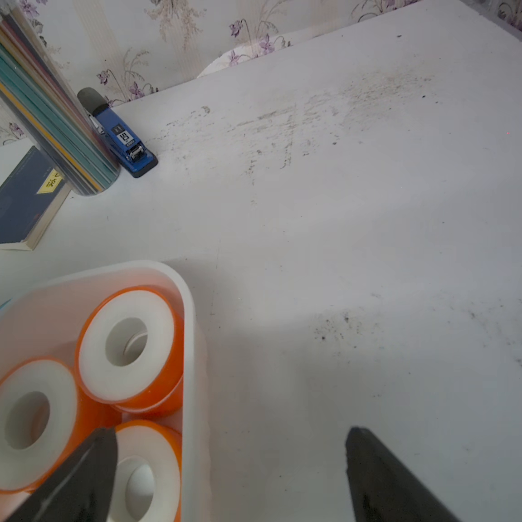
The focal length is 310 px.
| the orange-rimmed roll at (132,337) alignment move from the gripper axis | left: 0.065 m, then down: 0.045 m |
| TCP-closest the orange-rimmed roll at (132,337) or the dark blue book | orange-rimmed roll |
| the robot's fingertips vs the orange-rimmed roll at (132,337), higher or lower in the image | lower |
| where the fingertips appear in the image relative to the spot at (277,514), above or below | above |
